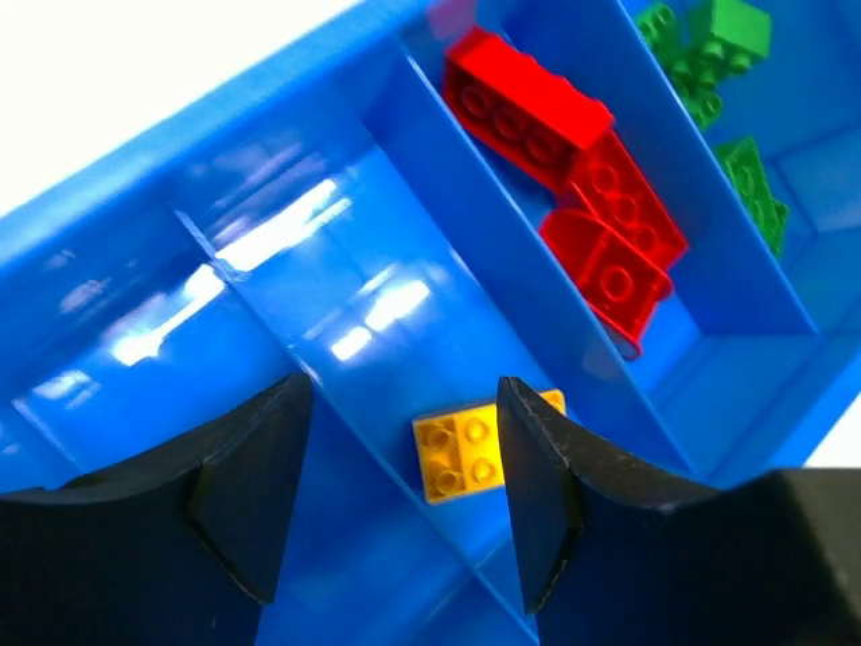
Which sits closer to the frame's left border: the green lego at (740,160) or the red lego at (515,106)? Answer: the red lego
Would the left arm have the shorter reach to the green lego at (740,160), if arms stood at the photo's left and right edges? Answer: no
